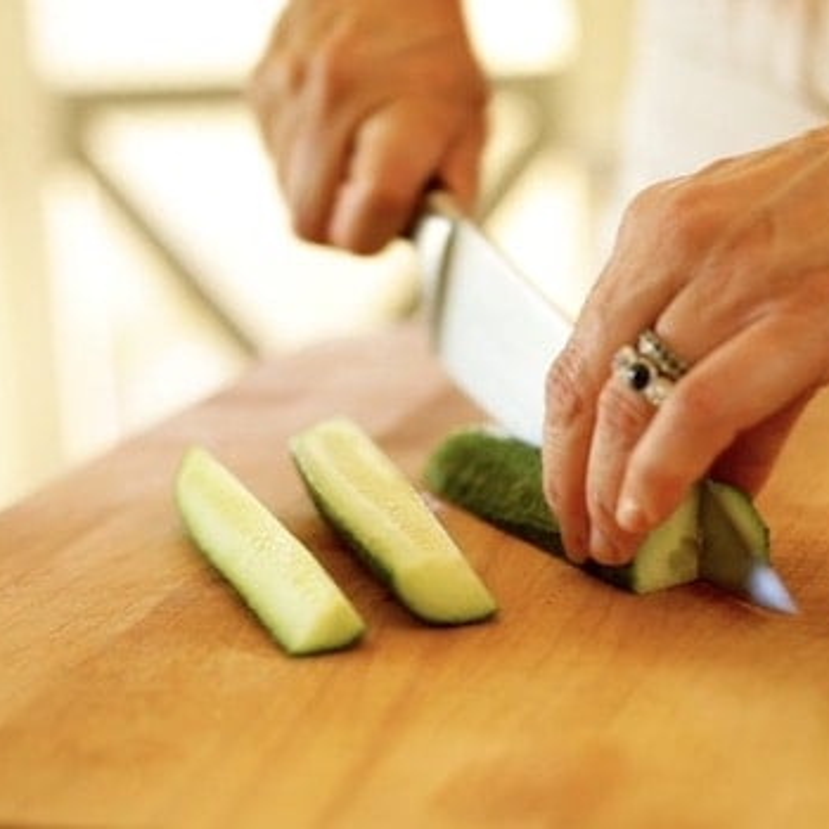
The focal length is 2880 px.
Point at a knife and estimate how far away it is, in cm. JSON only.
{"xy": [522, 354], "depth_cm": 90.6}
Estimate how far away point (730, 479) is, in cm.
82.9
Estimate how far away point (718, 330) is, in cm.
76.9
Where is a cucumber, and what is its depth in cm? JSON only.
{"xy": [662, 555], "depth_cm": 81.5}
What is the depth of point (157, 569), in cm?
84.9
